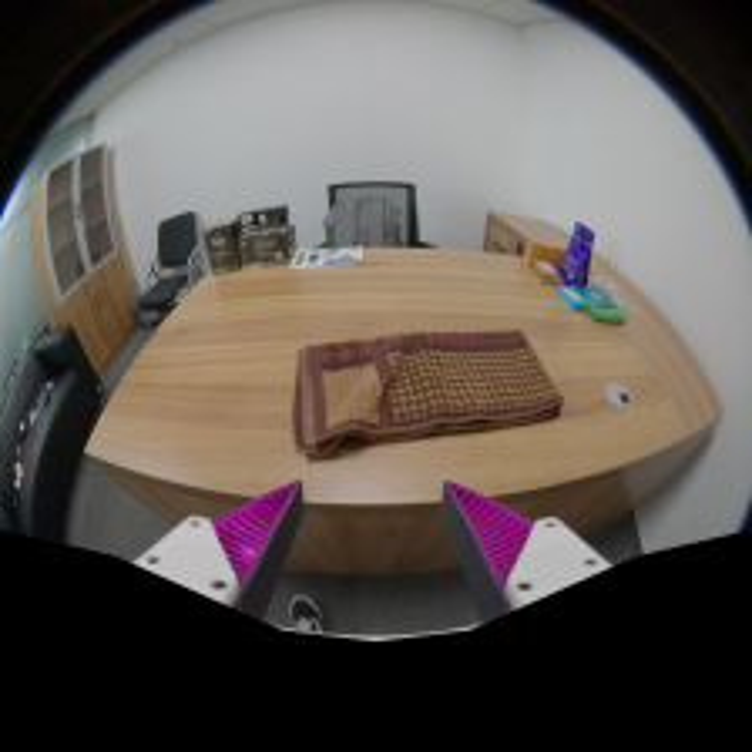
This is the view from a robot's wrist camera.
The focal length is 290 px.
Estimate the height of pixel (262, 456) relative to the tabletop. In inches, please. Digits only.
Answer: 0.0
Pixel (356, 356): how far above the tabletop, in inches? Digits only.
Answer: 0.7
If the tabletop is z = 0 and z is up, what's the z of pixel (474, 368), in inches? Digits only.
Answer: 0.6
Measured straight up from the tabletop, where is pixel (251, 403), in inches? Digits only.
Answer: 0.0
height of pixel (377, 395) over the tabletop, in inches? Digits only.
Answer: 1.1
